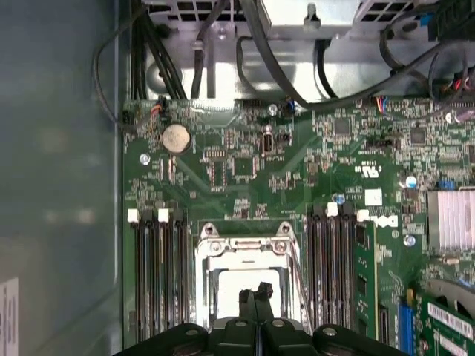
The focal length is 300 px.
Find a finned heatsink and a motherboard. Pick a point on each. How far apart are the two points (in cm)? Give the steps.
Finned heatsink: pixel (450, 209), depth ≈ 21.0 cm
Motherboard: pixel (342, 208), depth ≈ 20.3 cm
Difference across the image ≈ 8.1 cm
Depth difference = 21.0 − 20.3 = 0.7 cm
Total distance = √(difference across the image² + depth difference²) = √(8.1² + 0.7²) = 8.1 cm
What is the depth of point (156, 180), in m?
0.217
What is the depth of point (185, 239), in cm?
21.4
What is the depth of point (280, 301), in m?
0.208
